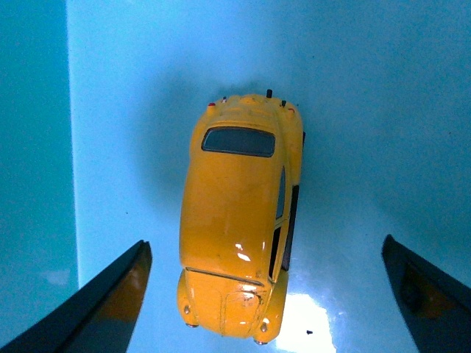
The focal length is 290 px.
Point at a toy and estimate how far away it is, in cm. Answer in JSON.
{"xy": [239, 221], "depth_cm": 9.3}
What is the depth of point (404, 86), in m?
0.120
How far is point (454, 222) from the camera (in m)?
0.118
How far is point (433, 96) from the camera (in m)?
0.118
